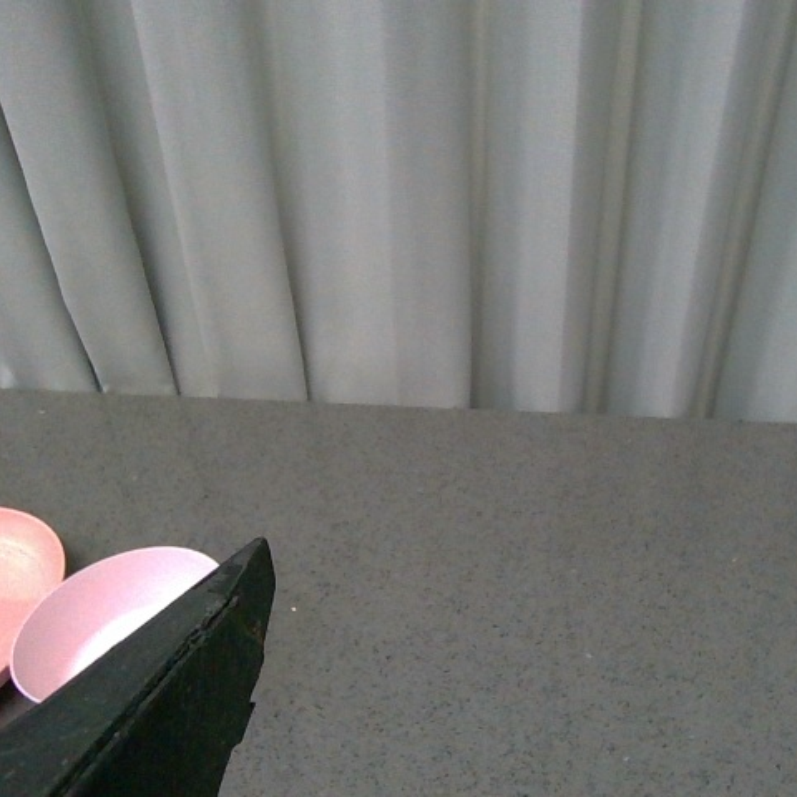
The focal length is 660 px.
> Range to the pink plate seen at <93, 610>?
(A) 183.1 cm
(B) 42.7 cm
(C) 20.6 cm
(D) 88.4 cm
B
